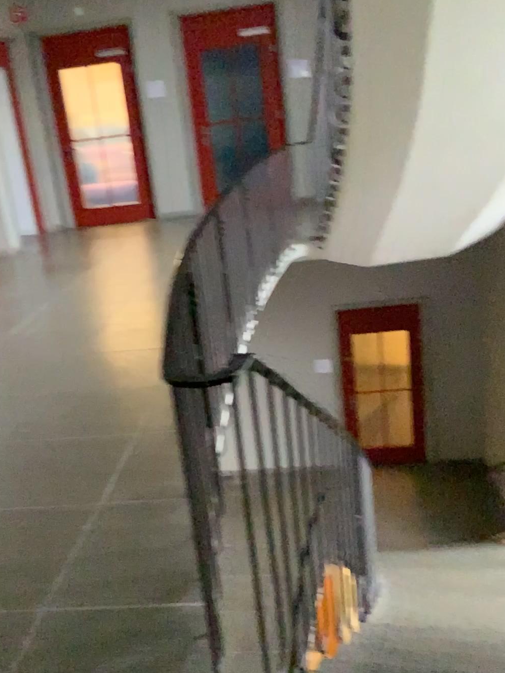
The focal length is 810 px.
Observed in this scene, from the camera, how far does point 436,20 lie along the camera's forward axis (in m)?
4.00

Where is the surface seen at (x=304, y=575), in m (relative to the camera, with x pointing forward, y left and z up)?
(2.61, -0.17, -0.78)

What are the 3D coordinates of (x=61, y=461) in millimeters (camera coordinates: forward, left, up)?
(3425, 825, -536)

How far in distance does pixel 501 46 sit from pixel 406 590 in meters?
2.88

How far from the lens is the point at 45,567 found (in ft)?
8.60

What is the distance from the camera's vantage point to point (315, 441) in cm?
294

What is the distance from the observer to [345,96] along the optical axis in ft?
15.3

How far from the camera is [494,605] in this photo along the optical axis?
3795 millimetres

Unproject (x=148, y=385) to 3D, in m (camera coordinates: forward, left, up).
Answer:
(4.25, 0.55, -0.26)

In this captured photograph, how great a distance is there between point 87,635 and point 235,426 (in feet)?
2.40

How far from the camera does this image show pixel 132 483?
314 cm

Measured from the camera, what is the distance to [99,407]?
13.1ft

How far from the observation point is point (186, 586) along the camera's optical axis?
8.01 ft

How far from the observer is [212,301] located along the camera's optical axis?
413 cm
